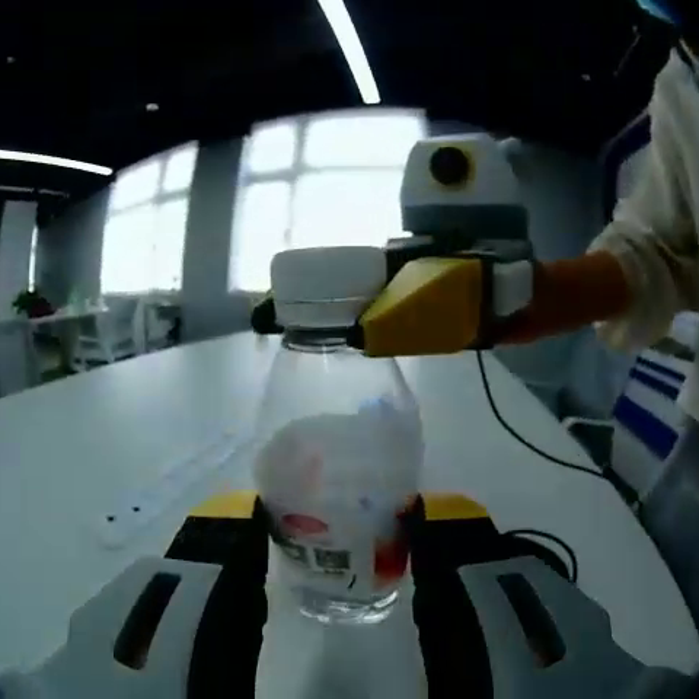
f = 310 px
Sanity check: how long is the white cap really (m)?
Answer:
0.027
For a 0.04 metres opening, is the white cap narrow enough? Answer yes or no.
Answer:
Yes.
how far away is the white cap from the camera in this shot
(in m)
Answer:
0.069
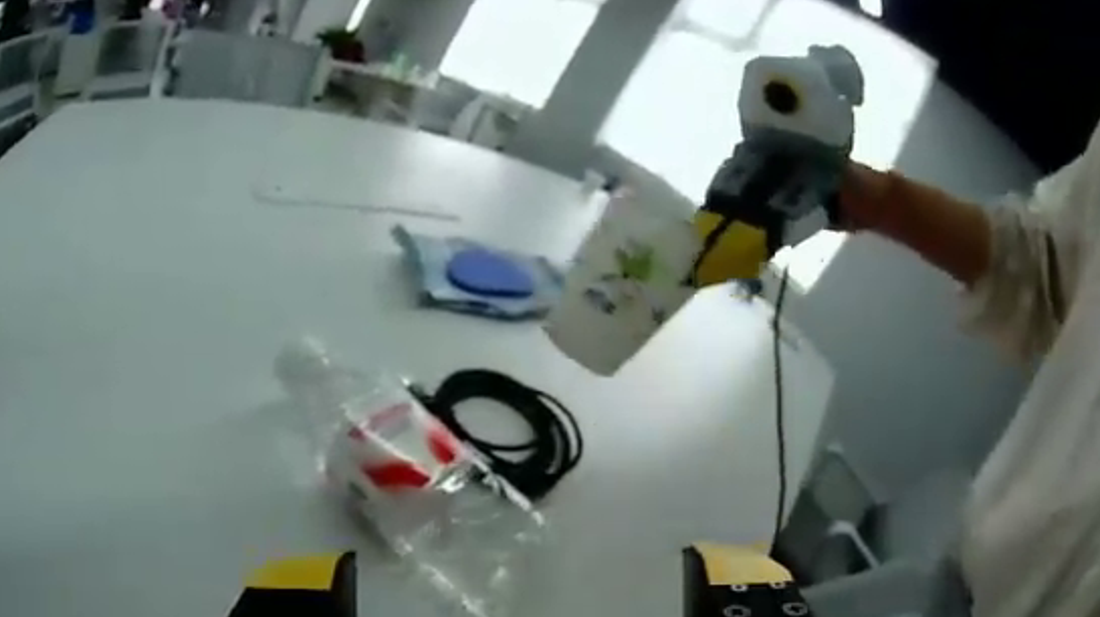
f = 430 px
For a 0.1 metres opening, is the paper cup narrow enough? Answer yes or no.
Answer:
Yes.
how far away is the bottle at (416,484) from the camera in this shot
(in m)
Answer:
0.171
